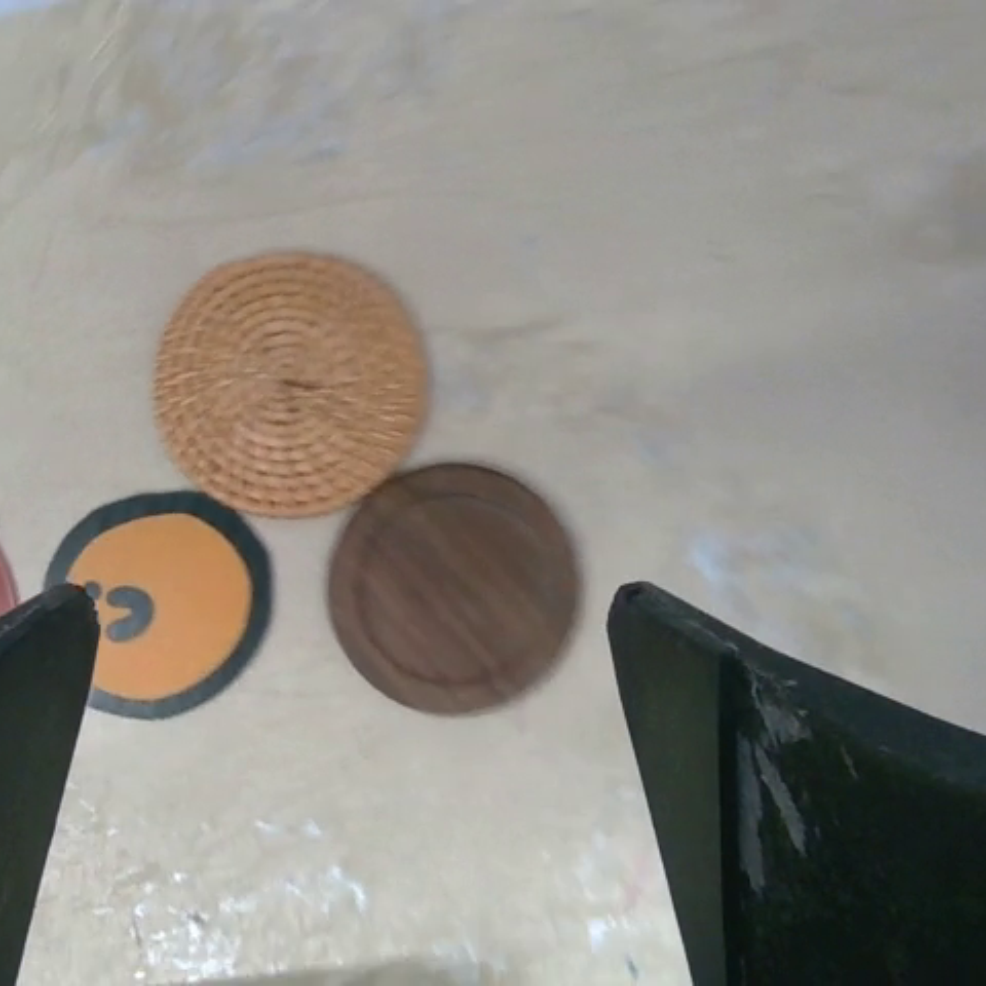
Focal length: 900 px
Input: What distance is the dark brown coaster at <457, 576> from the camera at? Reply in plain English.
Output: It's about 31.8cm away.
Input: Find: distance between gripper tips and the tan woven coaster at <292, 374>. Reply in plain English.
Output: Approximately 18.9cm.
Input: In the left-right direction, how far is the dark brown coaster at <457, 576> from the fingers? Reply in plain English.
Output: About 3.5cm to the right, I think.
